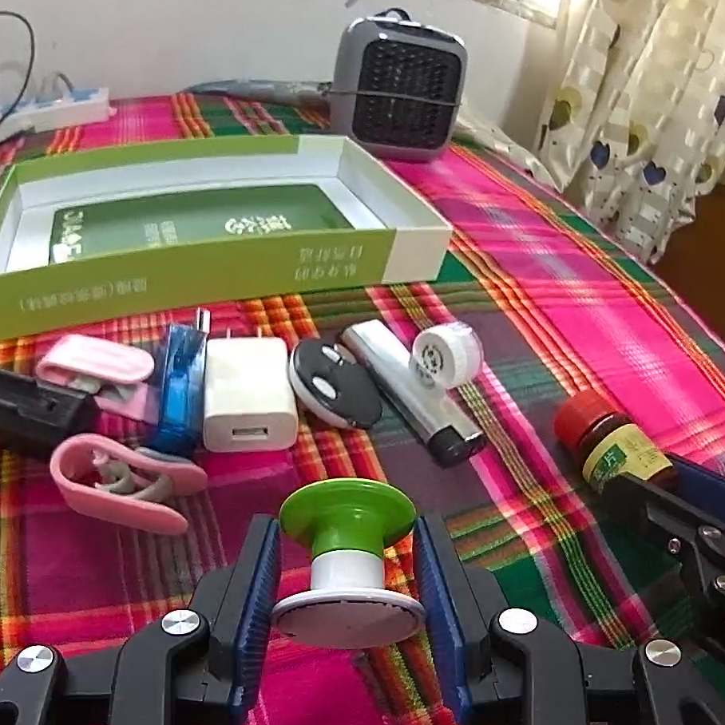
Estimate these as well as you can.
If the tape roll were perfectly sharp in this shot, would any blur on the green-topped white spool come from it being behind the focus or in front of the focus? in front of the focus
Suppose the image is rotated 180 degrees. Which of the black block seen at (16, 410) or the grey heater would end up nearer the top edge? the black block
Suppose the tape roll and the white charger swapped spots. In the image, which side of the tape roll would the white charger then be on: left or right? right
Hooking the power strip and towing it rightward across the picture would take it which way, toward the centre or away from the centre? toward the centre
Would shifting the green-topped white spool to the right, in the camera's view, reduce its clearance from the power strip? no
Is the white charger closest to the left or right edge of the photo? left
